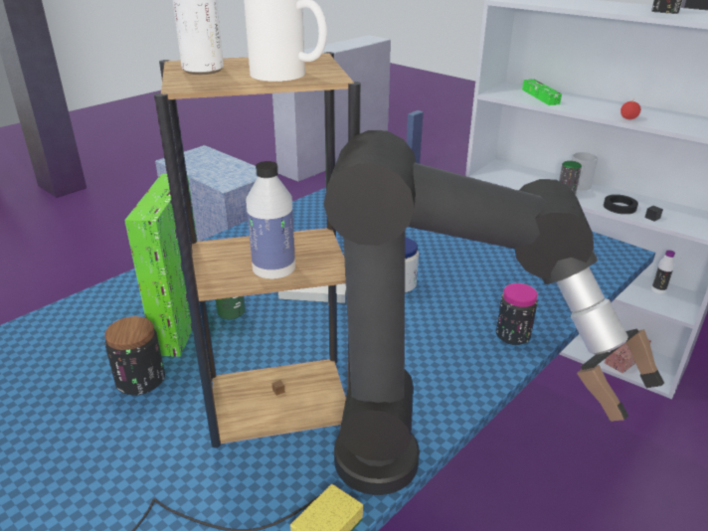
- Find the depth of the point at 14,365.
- 118.2 cm
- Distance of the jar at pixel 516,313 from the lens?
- 120.0 cm
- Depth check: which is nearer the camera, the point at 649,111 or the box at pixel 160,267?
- the box at pixel 160,267
